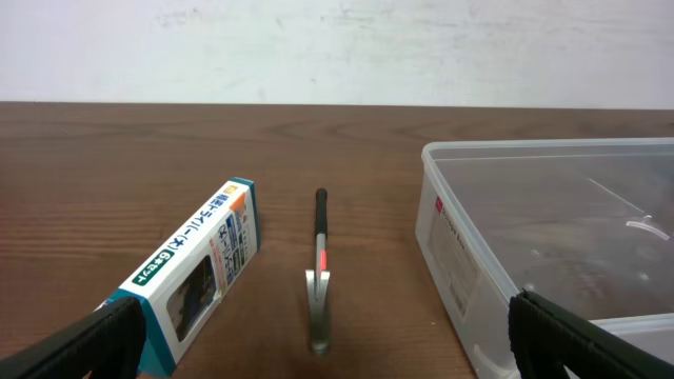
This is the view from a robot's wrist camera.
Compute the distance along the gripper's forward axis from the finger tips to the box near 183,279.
10.0 cm.
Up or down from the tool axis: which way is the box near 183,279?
Down.
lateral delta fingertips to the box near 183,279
Left: 9.9 cm.
